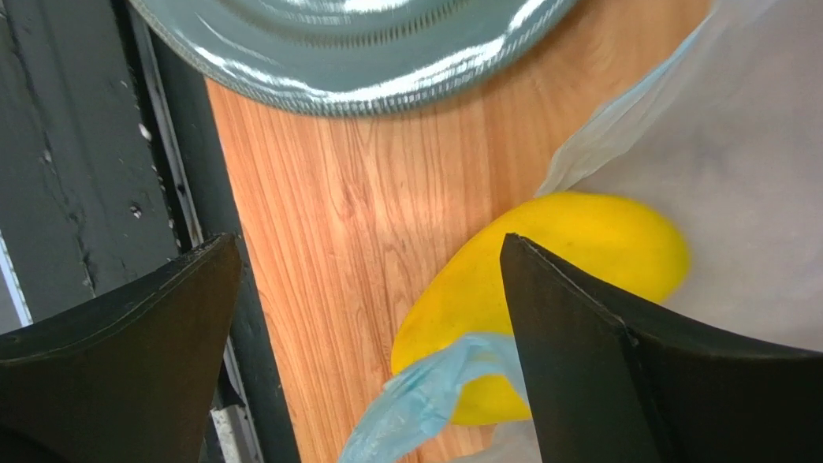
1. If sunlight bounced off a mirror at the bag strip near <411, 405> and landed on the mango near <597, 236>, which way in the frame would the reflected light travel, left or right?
right
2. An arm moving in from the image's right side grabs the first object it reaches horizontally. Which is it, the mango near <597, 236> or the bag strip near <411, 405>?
the mango
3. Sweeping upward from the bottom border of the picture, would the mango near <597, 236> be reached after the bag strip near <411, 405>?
yes
